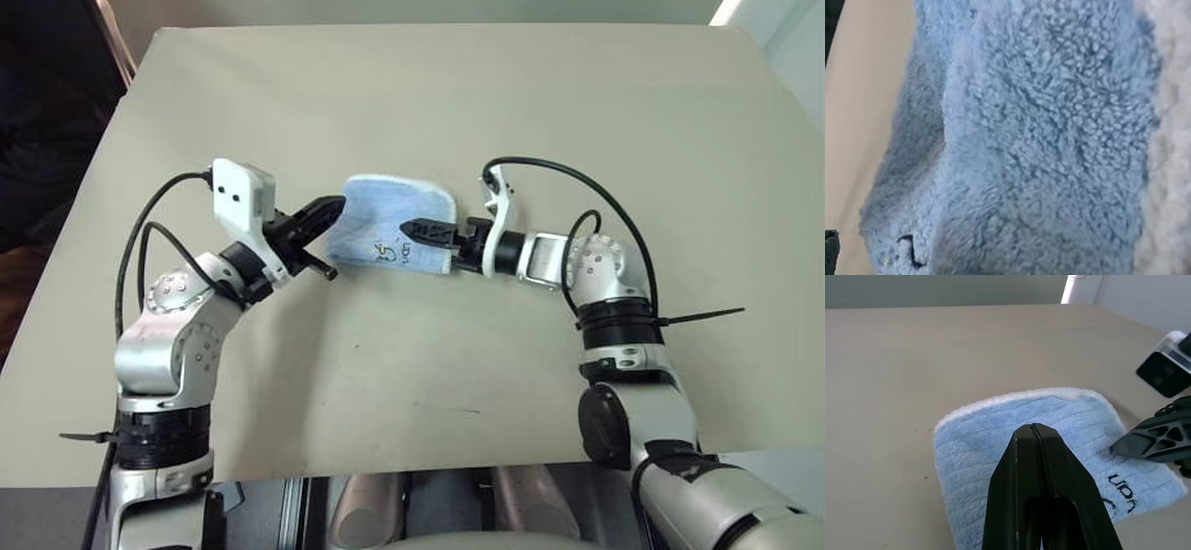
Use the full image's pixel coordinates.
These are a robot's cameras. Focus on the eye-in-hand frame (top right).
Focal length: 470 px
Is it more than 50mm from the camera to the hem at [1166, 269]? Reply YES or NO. YES
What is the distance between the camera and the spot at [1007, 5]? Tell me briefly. About 75mm from the camera.
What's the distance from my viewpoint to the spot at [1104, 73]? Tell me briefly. The spot at [1104, 73] sits about 68mm away.
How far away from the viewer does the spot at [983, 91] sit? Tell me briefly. Depth: 79mm.
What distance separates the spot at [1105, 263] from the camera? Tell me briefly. I'd estimate 65mm.
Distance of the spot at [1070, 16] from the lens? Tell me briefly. Estimated at 69mm.
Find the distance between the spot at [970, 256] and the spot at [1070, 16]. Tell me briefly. 39mm
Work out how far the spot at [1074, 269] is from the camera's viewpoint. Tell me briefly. 67mm.
